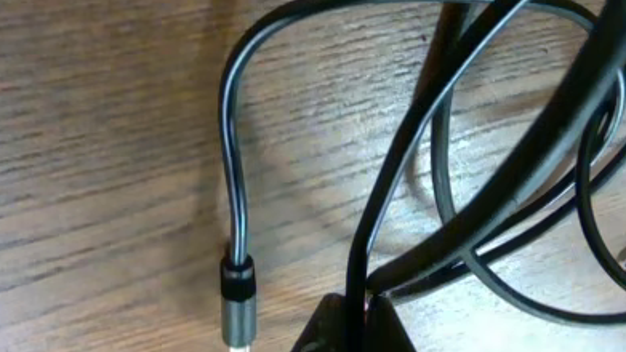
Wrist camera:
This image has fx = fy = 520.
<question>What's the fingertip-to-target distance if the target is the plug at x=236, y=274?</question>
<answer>3.8 cm</answer>
